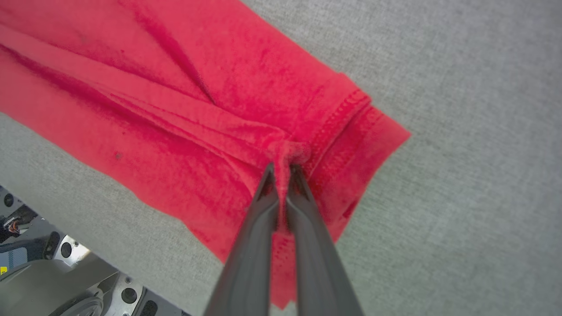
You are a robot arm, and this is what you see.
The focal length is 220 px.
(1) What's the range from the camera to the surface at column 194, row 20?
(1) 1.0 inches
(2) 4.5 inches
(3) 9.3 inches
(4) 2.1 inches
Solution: (2) 4.5 inches
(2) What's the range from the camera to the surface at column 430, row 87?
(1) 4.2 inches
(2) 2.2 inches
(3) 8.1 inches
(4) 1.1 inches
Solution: (1) 4.2 inches
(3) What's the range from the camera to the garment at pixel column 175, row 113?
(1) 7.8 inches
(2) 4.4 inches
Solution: (2) 4.4 inches
